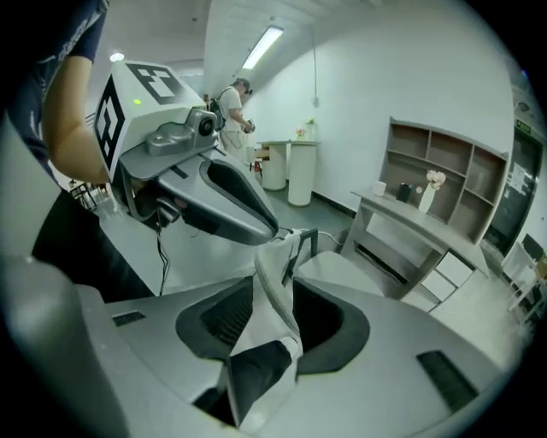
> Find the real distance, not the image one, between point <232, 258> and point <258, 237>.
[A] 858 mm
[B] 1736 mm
A
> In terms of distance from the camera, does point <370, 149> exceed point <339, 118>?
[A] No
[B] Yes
A
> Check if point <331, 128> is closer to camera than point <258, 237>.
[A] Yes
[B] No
B
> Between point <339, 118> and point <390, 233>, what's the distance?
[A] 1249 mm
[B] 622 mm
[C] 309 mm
A
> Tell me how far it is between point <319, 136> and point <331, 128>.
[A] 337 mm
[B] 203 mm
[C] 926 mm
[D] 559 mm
B
